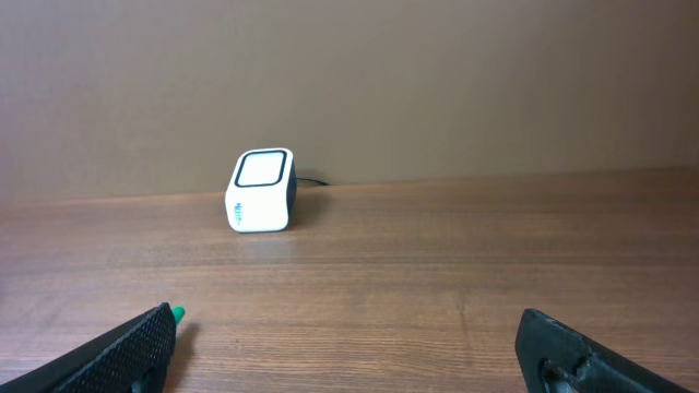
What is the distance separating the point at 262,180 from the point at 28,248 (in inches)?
15.04

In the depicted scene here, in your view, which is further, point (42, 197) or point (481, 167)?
point (42, 197)

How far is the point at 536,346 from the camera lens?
8.6cm

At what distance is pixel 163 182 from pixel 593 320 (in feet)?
2.26

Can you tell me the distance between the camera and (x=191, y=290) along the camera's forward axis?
0.41 metres

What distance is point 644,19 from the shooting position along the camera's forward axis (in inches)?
19.46

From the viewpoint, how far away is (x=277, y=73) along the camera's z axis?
22.40 inches

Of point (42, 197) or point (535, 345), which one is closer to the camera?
point (535, 345)

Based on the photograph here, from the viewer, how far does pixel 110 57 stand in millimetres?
578

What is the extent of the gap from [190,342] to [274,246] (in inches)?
6.59

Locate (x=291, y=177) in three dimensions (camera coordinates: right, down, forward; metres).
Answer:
(-0.083, -0.027, 0.531)

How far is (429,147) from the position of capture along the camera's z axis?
1.982 ft

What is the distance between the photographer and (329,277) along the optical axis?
40.7cm

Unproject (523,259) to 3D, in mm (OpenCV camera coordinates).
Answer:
(204, 74, 405)

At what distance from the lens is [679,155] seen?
575 mm

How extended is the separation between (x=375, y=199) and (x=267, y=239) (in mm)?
187

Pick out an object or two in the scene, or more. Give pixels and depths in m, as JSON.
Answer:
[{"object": "scanner", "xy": [262, 191], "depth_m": 0.500}]

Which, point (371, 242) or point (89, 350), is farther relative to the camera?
point (371, 242)
